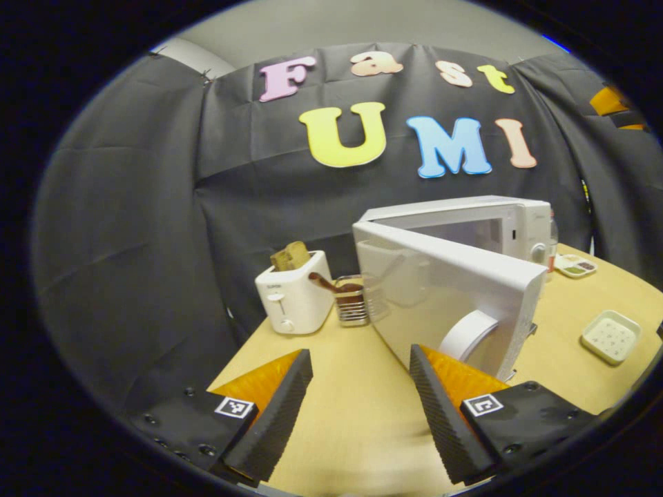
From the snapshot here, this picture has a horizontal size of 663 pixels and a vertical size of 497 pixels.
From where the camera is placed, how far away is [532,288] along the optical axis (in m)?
0.092

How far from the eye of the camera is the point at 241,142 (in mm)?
776

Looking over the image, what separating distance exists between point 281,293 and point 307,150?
24.73 inches

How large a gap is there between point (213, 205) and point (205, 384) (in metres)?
0.810

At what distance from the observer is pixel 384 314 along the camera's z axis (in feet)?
1.211

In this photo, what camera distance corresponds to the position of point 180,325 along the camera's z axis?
60.7cm

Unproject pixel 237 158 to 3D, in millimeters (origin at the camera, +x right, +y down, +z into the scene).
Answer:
(-397, -416, 779)

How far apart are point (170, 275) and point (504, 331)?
85.6cm

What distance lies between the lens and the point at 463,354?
0.110 meters

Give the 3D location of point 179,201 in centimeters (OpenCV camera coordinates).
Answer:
(-58.2, -19.9, 67.6)

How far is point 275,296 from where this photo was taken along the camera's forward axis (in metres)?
0.484

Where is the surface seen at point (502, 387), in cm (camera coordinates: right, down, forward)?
(8.0, 7.7, 6.1)

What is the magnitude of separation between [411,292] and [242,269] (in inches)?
30.82

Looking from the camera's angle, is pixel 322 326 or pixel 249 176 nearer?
pixel 322 326

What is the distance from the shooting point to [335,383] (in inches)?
13.17

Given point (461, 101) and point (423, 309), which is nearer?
point (423, 309)

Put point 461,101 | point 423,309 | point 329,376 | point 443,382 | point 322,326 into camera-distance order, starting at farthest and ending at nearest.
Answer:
point 461,101, point 322,326, point 329,376, point 423,309, point 443,382

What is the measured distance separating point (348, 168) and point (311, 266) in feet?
1.594

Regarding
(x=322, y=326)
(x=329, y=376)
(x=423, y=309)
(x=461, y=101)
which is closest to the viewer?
(x=423, y=309)

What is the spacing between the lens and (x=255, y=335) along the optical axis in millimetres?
534

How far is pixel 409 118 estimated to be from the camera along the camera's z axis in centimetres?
74.0

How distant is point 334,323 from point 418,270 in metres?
0.402

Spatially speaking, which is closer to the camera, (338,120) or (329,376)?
(329,376)
